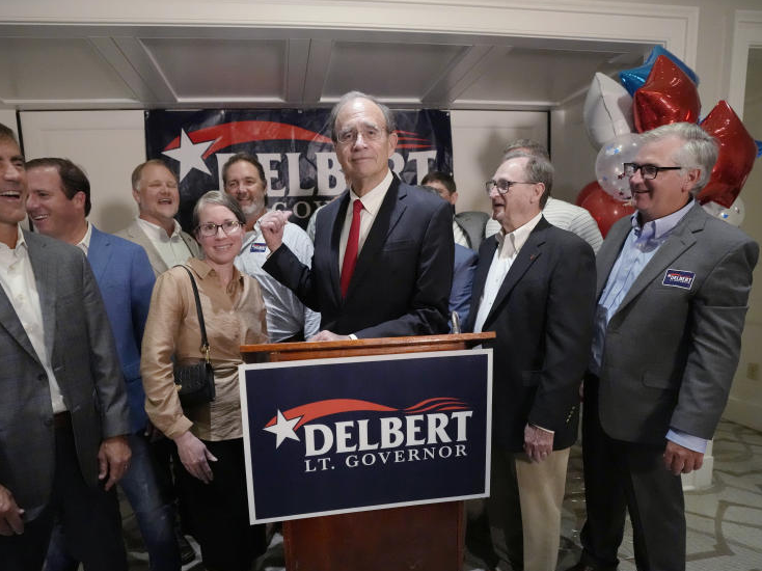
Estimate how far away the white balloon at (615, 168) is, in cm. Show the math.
Edges: (630, 133), (618, 201)
True size: about 35.3 cm
Apparent size = sqrt((630 - 618)^2 + (201 - 133)^2) = 69 px
Focal length: about 460 px
Distance from the camera = focal length * true size / apparent size = 460 * 35.3 / 69 = 235.3 cm
